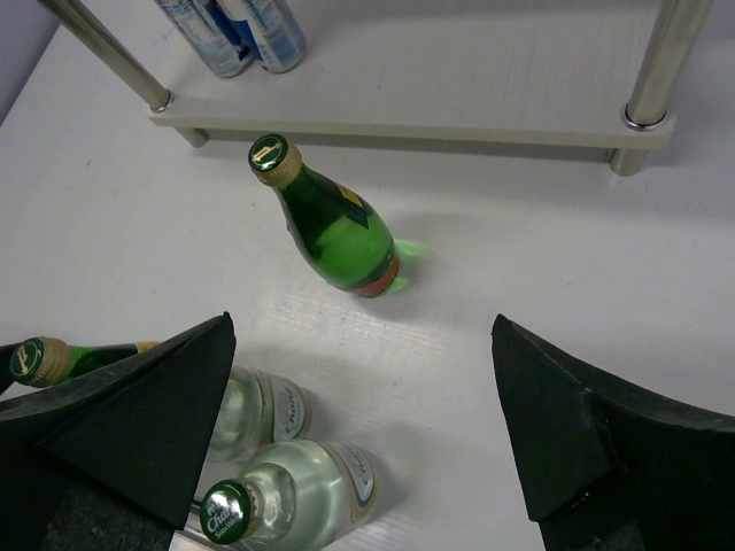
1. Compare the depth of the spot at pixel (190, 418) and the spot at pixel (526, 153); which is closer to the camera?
the spot at pixel (190, 418)
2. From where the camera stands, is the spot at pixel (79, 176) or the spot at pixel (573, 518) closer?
the spot at pixel (573, 518)
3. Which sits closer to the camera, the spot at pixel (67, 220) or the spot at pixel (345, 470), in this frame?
the spot at pixel (345, 470)
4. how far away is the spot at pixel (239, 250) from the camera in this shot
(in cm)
46.6 cm
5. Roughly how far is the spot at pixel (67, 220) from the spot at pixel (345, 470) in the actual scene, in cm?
50.1 cm
